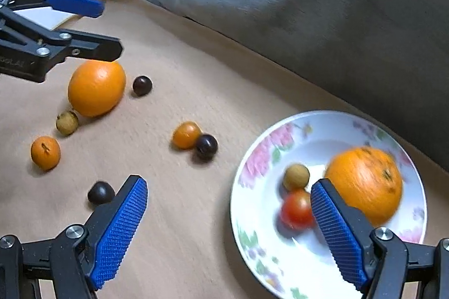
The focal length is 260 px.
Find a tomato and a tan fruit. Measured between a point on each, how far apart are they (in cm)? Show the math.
Tomato: pixel (296, 208), depth ≈ 18.6 cm
Tan fruit: pixel (296, 176), depth ≈ 20.3 cm
Difference across the image ≈ 2.2 cm
Depth difference = 20.3 - 18.6 = 1.7 cm
Total distance = sqrt(difference across the image^2 + depth difference^2) = sqrt(2.2^2 + 1.7^2) = 2.8 cm
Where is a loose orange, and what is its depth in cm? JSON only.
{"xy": [96, 87], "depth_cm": 25.2}
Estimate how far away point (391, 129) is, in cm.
23.2
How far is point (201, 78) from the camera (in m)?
0.307
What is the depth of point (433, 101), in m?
0.175
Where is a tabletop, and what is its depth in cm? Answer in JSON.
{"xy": [183, 266], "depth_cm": 18.4}
